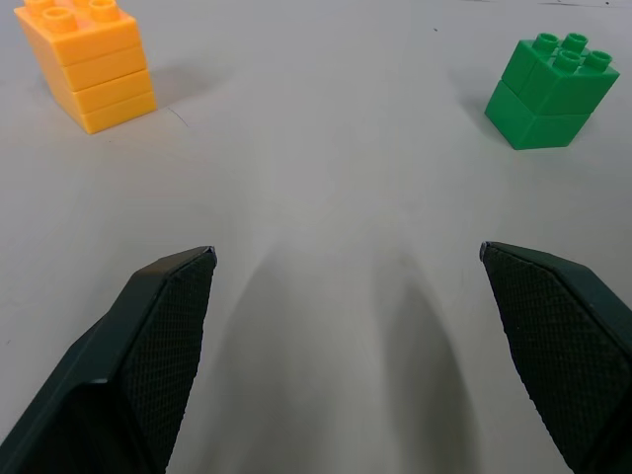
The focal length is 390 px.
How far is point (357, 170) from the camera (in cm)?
17.0
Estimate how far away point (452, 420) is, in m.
0.103
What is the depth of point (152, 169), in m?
0.158
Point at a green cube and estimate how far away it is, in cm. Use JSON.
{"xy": [525, 128], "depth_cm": 18.1}
